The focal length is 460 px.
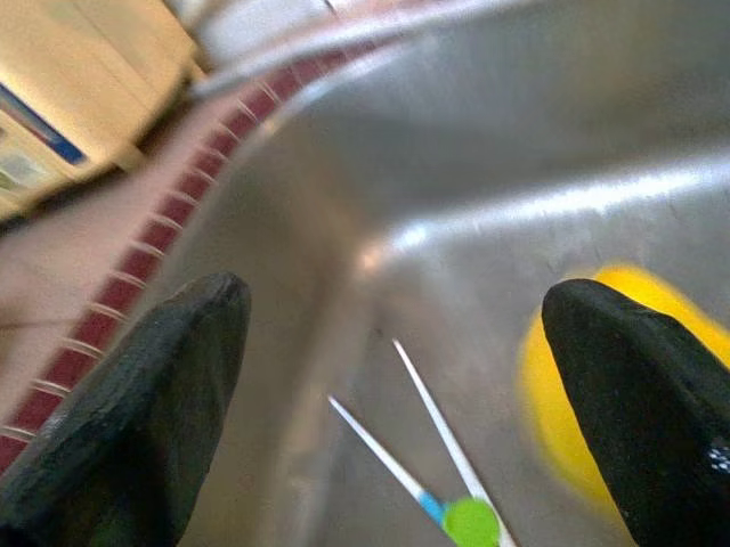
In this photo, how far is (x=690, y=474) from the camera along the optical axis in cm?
5.9

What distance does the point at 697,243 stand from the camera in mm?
244

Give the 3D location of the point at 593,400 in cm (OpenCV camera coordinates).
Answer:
(4.1, 2.4, 8.1)

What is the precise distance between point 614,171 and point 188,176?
250 mm

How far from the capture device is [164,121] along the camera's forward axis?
13.36 inches

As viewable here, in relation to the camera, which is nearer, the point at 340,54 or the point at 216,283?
the point at 216,283

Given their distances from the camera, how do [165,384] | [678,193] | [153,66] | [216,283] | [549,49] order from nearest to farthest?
[165,384] < [216,283] < [549,49] < [678,193] < [153,66]

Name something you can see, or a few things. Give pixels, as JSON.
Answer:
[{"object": "yellow cup", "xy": [549, 399]}]

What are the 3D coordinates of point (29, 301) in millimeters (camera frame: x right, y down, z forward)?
(-188, 18, 251)

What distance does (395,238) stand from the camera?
327 mm

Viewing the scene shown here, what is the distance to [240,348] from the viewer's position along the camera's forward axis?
0.301 feet

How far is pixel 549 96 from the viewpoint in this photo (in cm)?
24.4

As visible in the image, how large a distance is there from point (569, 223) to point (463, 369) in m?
0.11

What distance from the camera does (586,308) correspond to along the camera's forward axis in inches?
3.31

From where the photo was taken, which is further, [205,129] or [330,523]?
[205,129]

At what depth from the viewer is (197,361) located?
0.07 m

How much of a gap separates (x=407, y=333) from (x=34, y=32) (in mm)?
279
